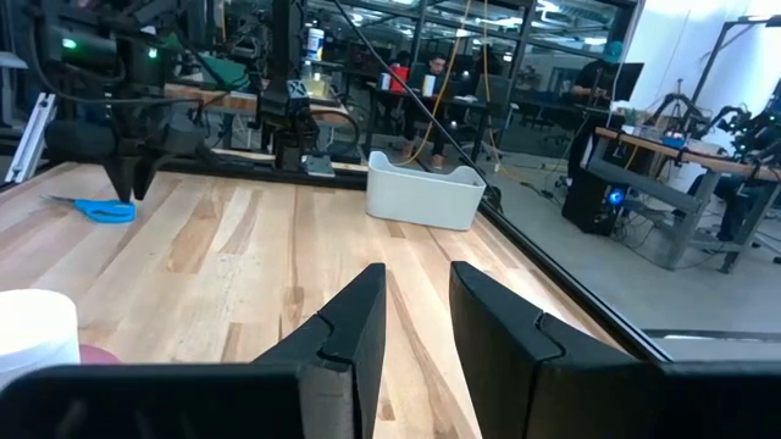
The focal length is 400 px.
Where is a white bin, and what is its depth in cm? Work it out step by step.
Location: (419, 196)
Edge pixels: (367, 182), (478, 201)
Apparent span = sqrt((478 - 367)**2 + (201 - 182)**2) = 113 px
Actual span ~ 18.1 cm
Distance = focal length * actual span / apparent span = 400 * 18.1 / 113 = 64.1 cm
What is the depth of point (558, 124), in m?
4.576
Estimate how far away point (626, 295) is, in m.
2.487
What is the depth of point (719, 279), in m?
2.984
